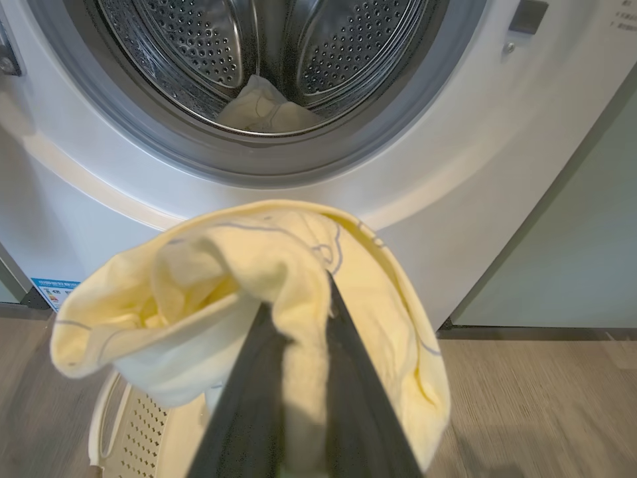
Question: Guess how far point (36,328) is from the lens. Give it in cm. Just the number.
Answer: 50.5

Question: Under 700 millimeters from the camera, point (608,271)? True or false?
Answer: true

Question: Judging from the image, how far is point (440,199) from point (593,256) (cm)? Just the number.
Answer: 24.4

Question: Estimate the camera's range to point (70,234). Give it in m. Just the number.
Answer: 0.346

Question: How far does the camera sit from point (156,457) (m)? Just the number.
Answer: 0.391

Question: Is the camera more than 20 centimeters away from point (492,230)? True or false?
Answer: true

